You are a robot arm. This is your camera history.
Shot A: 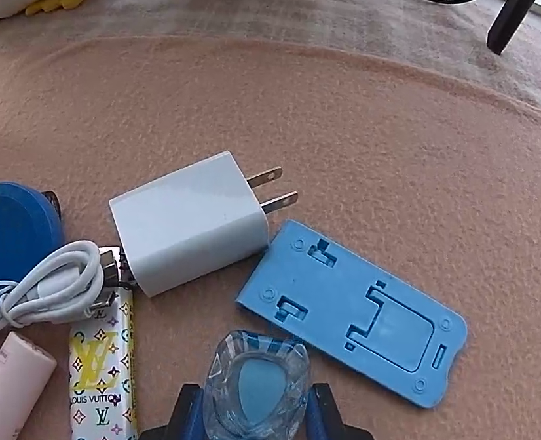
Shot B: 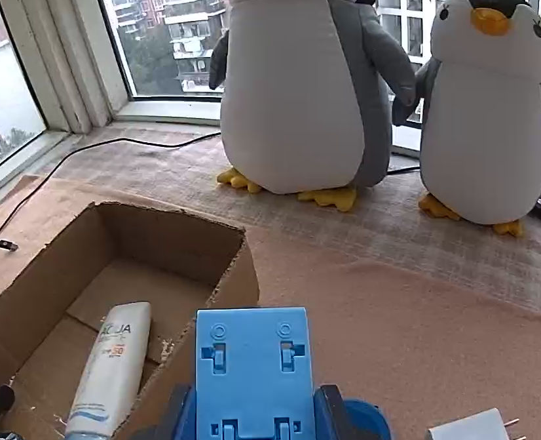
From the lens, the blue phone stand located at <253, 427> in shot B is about 0.106 m away.
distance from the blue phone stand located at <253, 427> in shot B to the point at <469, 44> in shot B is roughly 0.302 m
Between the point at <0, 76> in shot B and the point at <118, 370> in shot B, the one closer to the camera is the point at <118, 370> in shot B.
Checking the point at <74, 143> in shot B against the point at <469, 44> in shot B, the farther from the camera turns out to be the point at <74, 143> in shot B.
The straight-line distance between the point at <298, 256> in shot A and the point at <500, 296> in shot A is 0.084 m.
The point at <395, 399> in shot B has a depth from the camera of 0.231 m.
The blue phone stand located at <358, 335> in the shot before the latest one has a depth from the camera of 0.126 m.
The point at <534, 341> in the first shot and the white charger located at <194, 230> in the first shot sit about 0.136 m from each other.
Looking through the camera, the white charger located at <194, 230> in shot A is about 0.126 m away.
